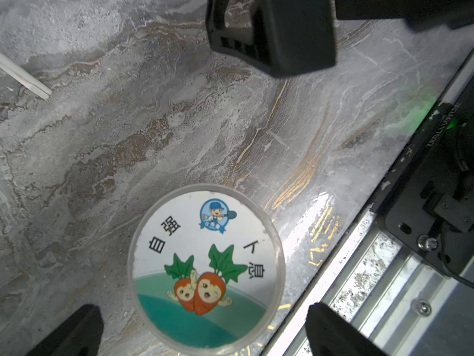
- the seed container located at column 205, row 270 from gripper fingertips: 2.5 centimetres
